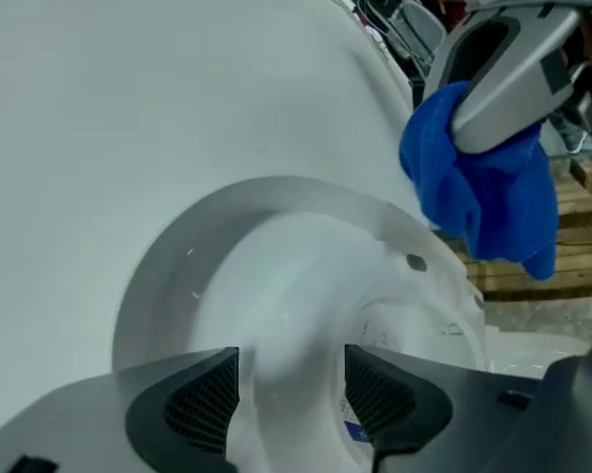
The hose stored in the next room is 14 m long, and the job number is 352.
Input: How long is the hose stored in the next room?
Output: The hose is 14 m long.
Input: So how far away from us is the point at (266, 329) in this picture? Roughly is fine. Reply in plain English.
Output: I'd say 14 cm.
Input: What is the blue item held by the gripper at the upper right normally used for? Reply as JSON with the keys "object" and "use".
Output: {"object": "blue cloth", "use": "wiping and cleaning surfaces"}
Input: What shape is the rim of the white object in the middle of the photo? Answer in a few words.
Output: A rounded ring
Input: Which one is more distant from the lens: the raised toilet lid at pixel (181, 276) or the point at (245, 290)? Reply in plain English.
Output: That would be the point at (245, 290).
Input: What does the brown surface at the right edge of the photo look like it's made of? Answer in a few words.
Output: Wooden planks
